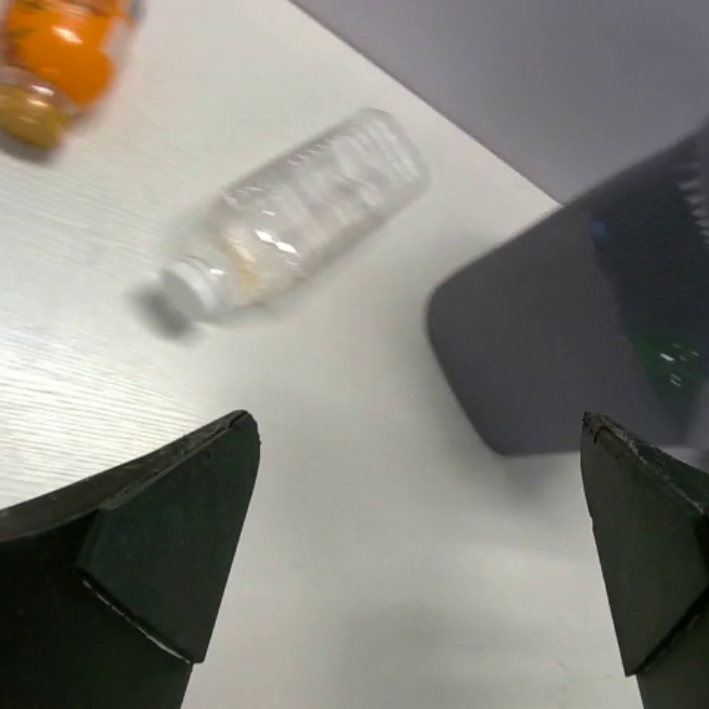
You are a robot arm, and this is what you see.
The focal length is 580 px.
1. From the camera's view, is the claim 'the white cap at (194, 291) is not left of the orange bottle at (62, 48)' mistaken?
no
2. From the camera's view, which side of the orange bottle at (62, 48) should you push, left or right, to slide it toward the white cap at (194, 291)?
left
